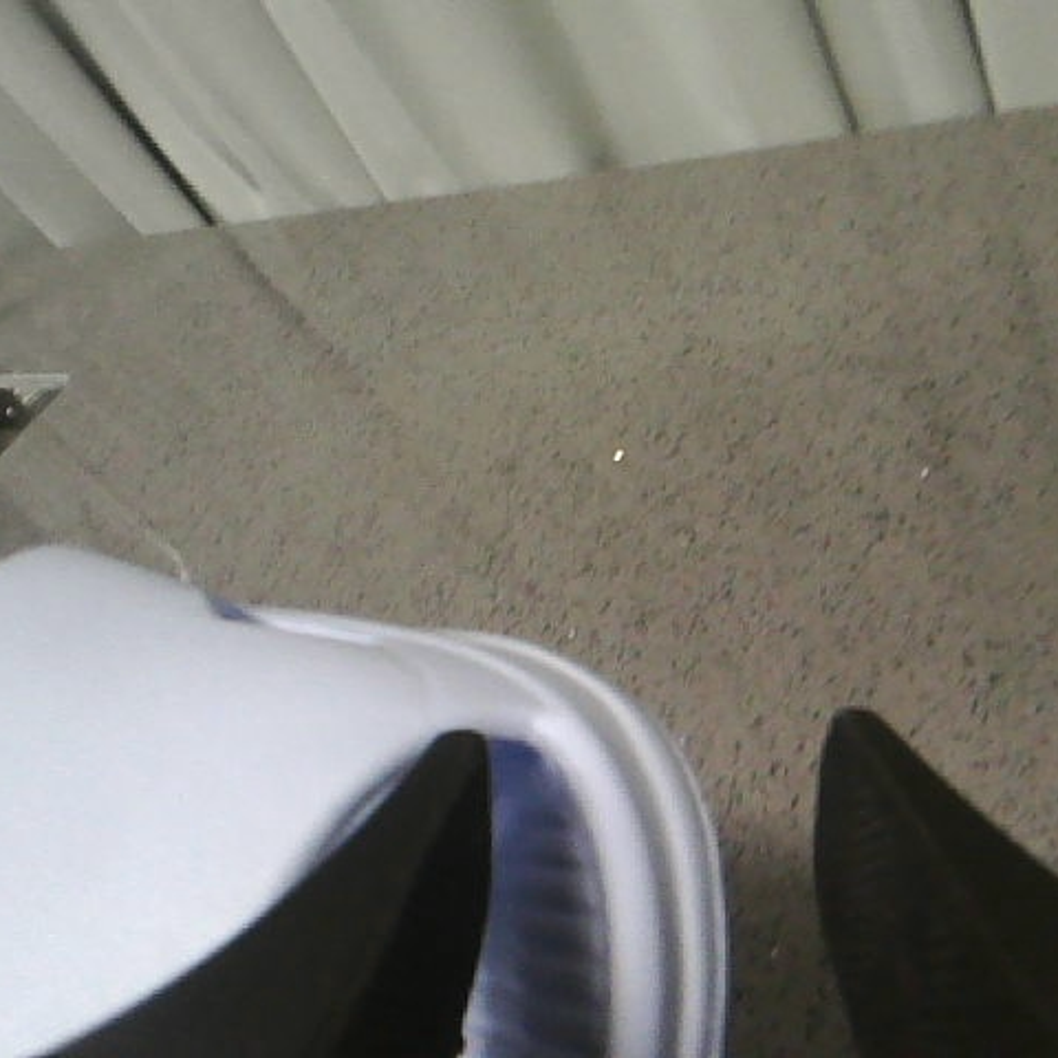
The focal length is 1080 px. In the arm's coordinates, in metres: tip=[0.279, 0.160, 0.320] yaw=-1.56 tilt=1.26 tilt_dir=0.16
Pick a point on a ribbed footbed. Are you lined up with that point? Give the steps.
Ribbed footbed: pixel (541, 926)
Where the gripper would land if lowered vertically: (734, 887)
Gap right in the image ≈ -0.023 m
Gap up in the image ≈ -0.003 m
Image right, in the arm's axes = (cos(yaw), sin(yaw)) = (cos(-1.56), sin(-1.56)) = (0.011, -1.000)
Image up, in the arm's axes = (-sin(yaw), cos(yaw)) = (1.000, 0.011)
Move = gap right * image right + gap up * image up = -0.023 * (0.011, -1.000) + (-0.003) * (1.000, 0.011) = (-0.003, 0.023) m
Goal = tip + move = (0.279, 0.160) + (-0.003, 0.023) = (0.276, 0.183) m
Length of the move = sqrt((-0.003)^2 + 0.023^2) = 0.023 m
Lined up (within 0.02 m)? 0.023 >= 0.02, so no
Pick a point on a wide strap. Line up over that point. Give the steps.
Wide strap: pixel (139, 770)
Where the gripper would land if lowered vertically: (734, 887)
Gap right in the image ≈ -0.073 m
Gap up in the image ≈ 0.022 m
Image right, in the arm's axes = (cos(yaw), sin(yaw)) = (cos(-1.56), sin(-1.56)) = (0.011, -1.000)
Image up, in the arm's axes = (-sin(yaw), cos(yaw)) = (1.000, 0.011)
Move = gap right * image right + gap up * image up = -0.073 * (0.011, -1.000) + 0.022 * (1.000, 0.011) = (0.021, 0.073) m
Goal = tip + move = (0.279, 0.160) + (0.021, 0.073) = (0.300, 0.233) m
Length of the move = sqrt(0.021^2 + 0.073^2) = 0.076 m
Lined up before the move (within 0.02 m)? 0.076 >= 0.02, so no
